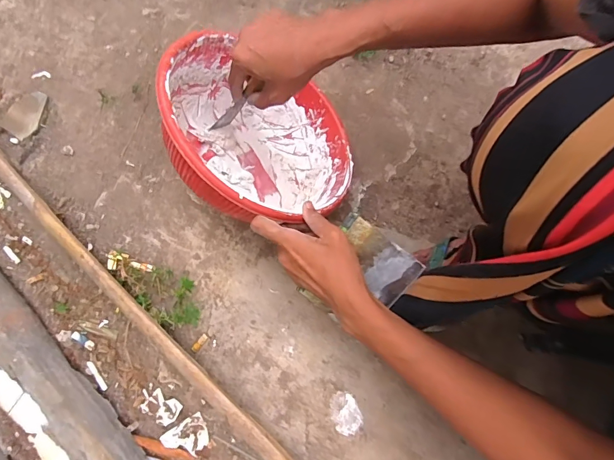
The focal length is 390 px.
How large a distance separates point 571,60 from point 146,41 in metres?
0.60

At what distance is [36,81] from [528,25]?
653mm

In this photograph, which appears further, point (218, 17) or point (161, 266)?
point (218, 17)

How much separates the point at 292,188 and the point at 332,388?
27.9cm

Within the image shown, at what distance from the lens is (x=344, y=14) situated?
0.36m

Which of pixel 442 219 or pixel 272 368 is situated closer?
pixel 272 368

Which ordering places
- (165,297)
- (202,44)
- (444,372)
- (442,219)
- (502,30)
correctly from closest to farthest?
1. (444,372)
2. (502,30)
3. (202,44)
4. (165,297)
5. (442,219)

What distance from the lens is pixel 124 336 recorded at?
20.01 inches

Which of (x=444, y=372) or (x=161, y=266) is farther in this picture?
(x=161, y=266)

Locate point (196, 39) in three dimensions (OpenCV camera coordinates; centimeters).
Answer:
(-13.1, -22.4, 44.8)

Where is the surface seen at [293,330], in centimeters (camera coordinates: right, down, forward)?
(-2.0, 13.8, 53.5)

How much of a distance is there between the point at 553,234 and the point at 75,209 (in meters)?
0.56

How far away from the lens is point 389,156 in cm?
60.9

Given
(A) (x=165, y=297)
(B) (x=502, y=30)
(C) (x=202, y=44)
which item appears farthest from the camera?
(A) (x=165, y=297)

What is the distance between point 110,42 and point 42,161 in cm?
22.3

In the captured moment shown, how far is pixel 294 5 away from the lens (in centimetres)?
64.8

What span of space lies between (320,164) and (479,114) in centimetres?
27.2

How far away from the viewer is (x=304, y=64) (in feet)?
1.21

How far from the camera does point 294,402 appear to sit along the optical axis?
0.52 meters

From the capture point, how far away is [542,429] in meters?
0.31

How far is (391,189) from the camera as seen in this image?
0.60 metres

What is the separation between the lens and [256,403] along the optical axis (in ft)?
1.67

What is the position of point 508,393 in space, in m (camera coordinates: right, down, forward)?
(0.161, 0.132, 0.330)
